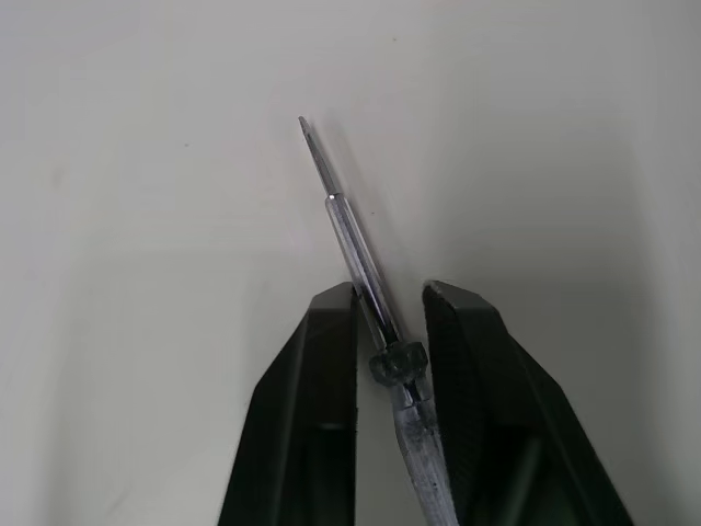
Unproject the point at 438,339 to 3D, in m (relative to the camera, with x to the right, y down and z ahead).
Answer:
(0.017, 0.016, 0.087)

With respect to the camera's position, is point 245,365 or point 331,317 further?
point 245,365

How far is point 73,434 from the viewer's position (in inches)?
3.85

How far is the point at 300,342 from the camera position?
73 millimetres

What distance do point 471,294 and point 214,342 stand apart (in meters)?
0.059

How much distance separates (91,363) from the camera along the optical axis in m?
0.101

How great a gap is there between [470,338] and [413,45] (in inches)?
3.30

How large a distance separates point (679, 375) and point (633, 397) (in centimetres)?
1.2

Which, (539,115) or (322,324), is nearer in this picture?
(322,324)

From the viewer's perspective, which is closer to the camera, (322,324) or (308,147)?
(322,324)

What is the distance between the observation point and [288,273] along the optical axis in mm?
104

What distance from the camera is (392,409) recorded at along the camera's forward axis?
95 millimetres

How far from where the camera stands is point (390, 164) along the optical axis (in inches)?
4.28

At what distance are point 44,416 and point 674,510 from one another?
13.9 centimetres

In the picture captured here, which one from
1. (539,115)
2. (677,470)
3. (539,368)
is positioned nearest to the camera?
(539,368)

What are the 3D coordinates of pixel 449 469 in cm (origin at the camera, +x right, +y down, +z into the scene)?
(1.7, 3.7, 7.6)

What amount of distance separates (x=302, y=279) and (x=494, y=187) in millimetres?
52

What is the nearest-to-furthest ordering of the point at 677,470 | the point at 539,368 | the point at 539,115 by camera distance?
the point at 539,368 < the point at 677,470 < the point at 539,115

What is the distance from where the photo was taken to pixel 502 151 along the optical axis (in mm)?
109

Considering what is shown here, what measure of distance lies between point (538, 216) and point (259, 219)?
6.8cm

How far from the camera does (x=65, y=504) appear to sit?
9.5cm

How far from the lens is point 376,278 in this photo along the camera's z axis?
10.2 cm

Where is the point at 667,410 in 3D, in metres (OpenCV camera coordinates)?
(0.069, 0.033, 0.094)
